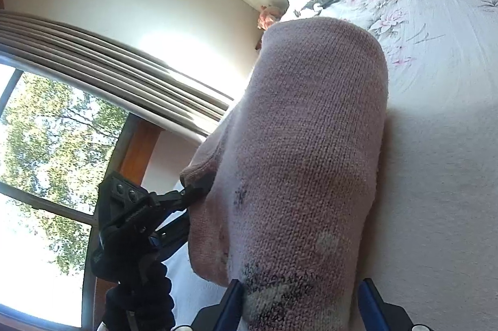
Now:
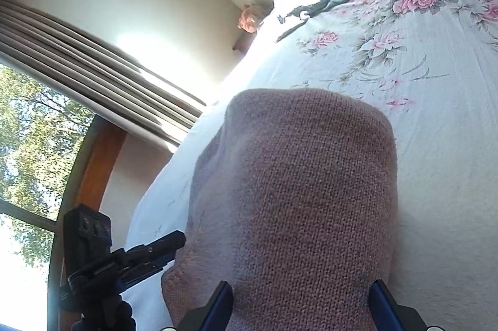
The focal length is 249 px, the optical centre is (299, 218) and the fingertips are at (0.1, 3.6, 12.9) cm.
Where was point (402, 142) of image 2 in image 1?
[403, 86]
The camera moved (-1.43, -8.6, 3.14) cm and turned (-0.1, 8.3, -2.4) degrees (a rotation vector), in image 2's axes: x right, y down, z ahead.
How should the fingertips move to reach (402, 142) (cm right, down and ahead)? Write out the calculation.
Match in image 1: (403, 86)
Lens distortion: too large to triangulate
Estimated depth ≈ 25.4 cm
Right of the camera ≈ 11.6 cm
Down from the camera ≈ -8.5 cm
From the fingertips = (right, down, depth) - fingertips = (11.6, -8.5, 25.4) - (0.1, 3.6, 12.9) = (11.5, -12.1, 12.5) cm
Between the fingers? no
